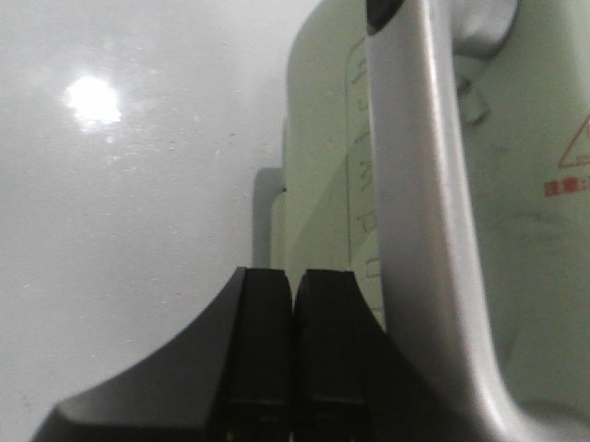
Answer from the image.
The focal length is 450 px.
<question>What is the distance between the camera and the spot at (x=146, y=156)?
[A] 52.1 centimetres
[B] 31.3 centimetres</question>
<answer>[B]</answer>
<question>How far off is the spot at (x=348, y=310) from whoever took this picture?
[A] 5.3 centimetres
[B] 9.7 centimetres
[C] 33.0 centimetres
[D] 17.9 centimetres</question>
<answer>[B]</answer>
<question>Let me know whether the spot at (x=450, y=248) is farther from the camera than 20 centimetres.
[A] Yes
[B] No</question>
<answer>[B]</answer>
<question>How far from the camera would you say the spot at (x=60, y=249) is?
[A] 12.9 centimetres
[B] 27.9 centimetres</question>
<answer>[B]</answer>
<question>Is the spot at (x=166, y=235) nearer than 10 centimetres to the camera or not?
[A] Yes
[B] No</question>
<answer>[B]</answer>
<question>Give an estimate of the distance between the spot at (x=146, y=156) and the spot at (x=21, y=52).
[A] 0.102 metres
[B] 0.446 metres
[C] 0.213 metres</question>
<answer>[A]</answer>
